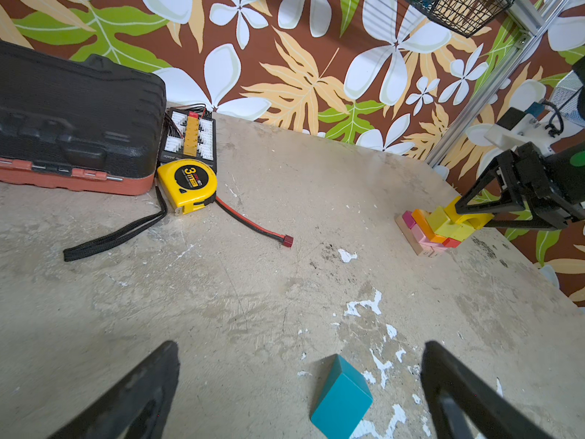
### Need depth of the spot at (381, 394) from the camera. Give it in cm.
22.1

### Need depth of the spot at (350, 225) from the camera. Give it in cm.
38.1

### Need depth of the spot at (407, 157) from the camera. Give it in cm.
75.1

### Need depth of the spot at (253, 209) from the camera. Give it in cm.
32.4

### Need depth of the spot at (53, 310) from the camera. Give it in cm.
17.7

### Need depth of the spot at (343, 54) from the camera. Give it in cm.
51.0

